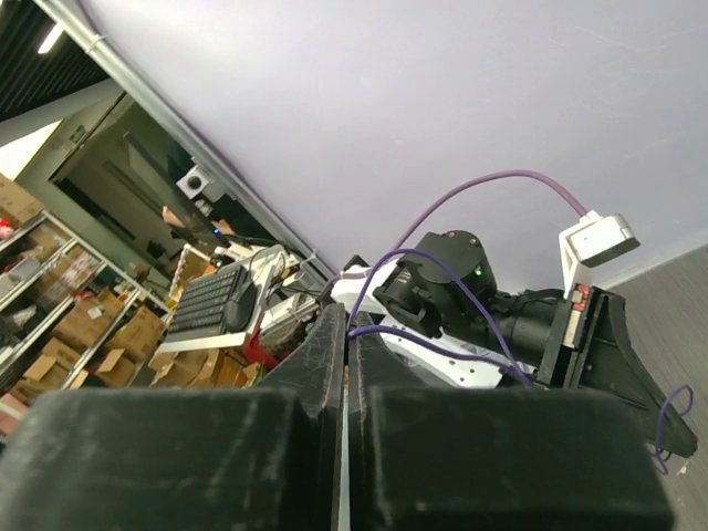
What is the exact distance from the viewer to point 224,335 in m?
0.77

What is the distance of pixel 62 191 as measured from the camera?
18.419 feet

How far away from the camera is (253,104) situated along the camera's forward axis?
69.4cm

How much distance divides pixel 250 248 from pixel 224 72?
364 millimetres

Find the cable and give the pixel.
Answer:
(438, 349)

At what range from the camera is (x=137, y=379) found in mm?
3499

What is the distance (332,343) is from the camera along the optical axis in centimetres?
10.7

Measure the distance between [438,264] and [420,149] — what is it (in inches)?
16.18

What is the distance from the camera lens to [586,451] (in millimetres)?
32

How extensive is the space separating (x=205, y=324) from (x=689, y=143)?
2.917 feet

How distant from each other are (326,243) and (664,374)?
0.57m

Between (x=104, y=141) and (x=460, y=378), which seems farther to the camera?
(x=104, y=141)

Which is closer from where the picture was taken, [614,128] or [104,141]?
[614,128]

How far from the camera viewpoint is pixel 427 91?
655 mm

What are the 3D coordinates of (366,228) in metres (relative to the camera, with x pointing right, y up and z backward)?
(0.021, 0.068, -0.810)

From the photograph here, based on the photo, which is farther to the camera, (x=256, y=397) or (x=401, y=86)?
(x=401, y=86)

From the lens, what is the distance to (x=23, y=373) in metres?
3.01

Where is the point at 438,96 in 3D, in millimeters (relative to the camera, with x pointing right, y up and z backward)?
(127, 257, -660)
